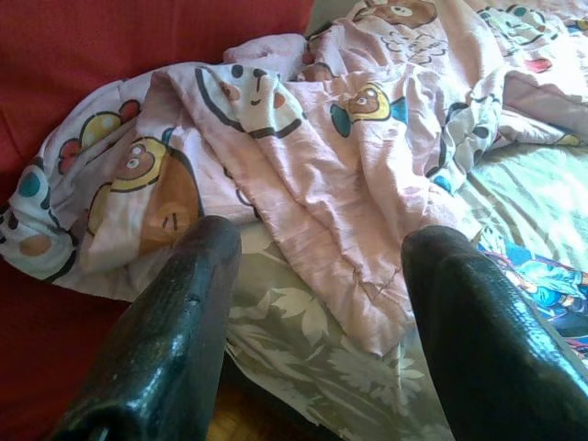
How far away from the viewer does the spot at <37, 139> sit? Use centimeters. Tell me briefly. Roughly 41.9 centimeters from the viewpoint.
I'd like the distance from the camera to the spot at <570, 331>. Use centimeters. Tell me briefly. I'd estimate 37.0 centimeters.
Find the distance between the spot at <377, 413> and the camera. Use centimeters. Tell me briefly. 41.3 centimeters from the camera.
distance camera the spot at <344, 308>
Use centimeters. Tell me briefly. The spot at <344, 308> sits about 37.3 centimeters away.
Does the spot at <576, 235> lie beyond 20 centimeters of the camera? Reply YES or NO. YES
